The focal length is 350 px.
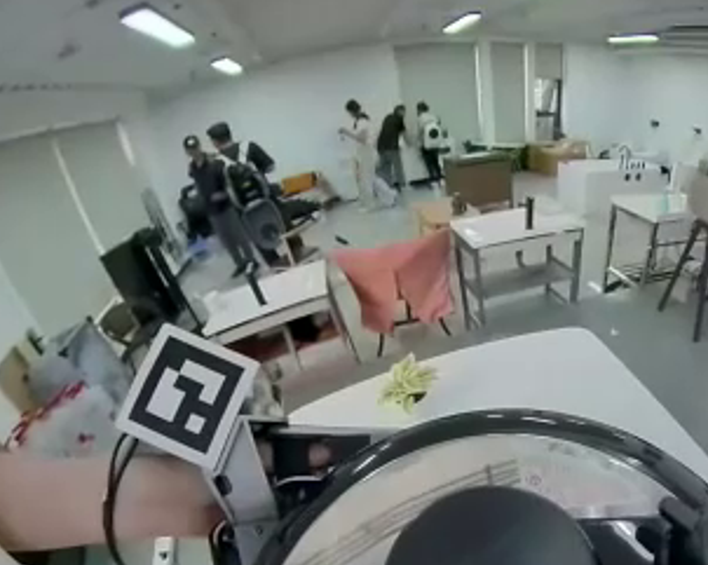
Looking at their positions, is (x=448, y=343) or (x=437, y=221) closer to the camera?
(x=448, y=343)

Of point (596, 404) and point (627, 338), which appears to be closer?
point (596, 404)

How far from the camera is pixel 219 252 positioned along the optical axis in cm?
596.6

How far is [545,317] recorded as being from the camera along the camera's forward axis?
2006 millimetres

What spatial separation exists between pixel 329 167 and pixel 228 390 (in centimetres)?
701.9

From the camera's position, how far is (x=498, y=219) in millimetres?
2071

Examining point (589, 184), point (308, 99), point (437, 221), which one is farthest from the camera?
point (308, 99)

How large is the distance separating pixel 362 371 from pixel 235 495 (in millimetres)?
1854

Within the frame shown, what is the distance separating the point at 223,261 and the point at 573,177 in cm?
494.6

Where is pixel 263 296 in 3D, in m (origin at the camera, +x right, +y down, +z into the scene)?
(-0.410, 0.055, 1.743)

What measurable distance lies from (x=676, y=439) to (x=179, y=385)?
0.542 metres

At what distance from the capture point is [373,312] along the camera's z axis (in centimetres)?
215.0

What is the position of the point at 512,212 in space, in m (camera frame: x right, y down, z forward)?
(0.932, -0.480, 2.130)

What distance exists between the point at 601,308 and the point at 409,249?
1201mm

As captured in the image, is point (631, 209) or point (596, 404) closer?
point (596, 404)

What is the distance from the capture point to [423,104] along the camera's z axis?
630.8 cm

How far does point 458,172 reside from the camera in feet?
15.054

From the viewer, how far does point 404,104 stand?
6550mm

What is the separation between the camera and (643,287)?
1881mm

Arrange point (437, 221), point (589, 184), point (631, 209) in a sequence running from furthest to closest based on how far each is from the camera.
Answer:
point (589, 184) > point (437, 221) > point (631, 209)

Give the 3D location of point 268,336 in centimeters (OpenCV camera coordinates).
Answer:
(-50.7, 29.8, 220.5)

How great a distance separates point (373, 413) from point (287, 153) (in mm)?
6816

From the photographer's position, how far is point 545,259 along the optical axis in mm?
2241
